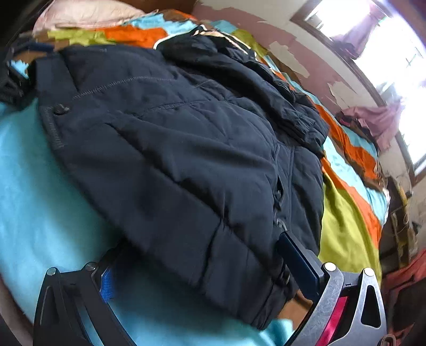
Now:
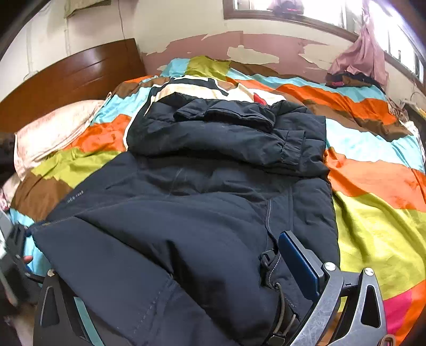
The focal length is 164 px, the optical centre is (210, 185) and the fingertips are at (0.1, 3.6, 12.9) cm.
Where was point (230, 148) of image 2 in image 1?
[263, 90]
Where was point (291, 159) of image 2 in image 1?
[301, 128]
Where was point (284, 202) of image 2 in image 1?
[288, 152]
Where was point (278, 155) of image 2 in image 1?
[293, 118]
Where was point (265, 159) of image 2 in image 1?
[283, 115]
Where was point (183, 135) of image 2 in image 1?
[226, 62]
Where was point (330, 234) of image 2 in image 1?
[320, 192]
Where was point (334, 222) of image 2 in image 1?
[322, 189]
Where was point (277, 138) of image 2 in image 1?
[295, 110]
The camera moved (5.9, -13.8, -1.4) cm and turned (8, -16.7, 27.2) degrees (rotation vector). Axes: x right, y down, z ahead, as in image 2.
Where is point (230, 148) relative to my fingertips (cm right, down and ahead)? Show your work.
Match in image 1: (263, 90)
Lens distortion: too large to triangulate
Depth by eye ≈ 30.4 cm
Right of the camera ≈ 3.8 cm
Down from the camera ≈ -7.0 cm
From the fingertips = (right, down, depth) - fingertips = (3.8, -7.0, 30.4) - (0.1, 3.6, 12.9) = (3.7, -10.6, 17.5) cm
If I closed now, would that point be between the fingertips? no
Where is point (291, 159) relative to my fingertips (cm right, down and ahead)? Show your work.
Match in image 1: (301, 128)
Lens distortion: too large to triangulate
Depth by eye ≈ 28.4 cm
Right of the camera ≈ 15.5 cm
Down from the camera ≈ -4.9 cm
From the fingertips = (right, down, depth) - fingertips = (15.5, -4.9, 28.4) - (0.1, 3.6, 12.9) = (15.4, -8.5, 15.5) cm
If I closed now, would that point be between the fingertips? no
